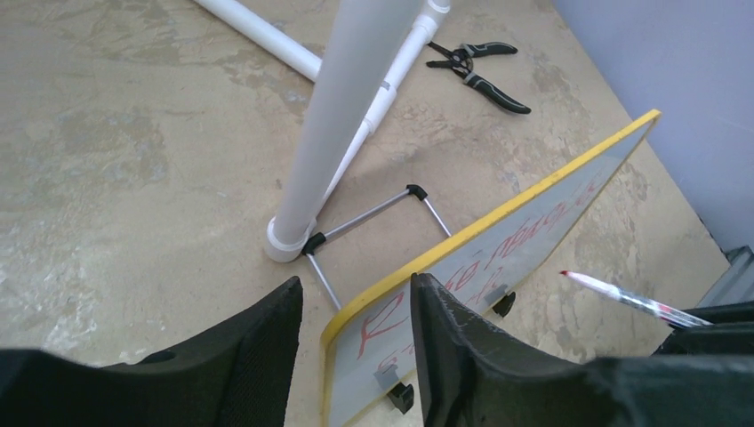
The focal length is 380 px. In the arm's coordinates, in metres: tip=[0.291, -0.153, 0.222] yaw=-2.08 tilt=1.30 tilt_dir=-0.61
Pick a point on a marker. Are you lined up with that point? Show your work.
Marker: pixel (679, 319)
Spot straight below the gripper: (286, 342)
Gap right in the image ≈ 0.230 m
Gap up in the image ≈ 0.004 m
Image right, in the arm's axes = (cos(yaw), sin(yaw)) = (cos(-2.08), sin(-2.08)) = (-0.487, -0.873)
Image up, in the arm's axes = (-sin(yaw), cos(yaw)) = (0.873, -0.487)
Move = gap right × image right + gap up × image up = 0.230 × (-0.487, -0.873) + 0.004 × (0.873, -0.487) = (-0.109, -0.203) m
New position = tip + move = (0.291, -0.153) + (-0.109, -0.203) = (0.182, -0.356) m
Length of the move = √((-0.109)² + (-0.203)²) = 0.230 m
Lined up (within 0.02 m)? 0.230 ≥ 0.02, so no
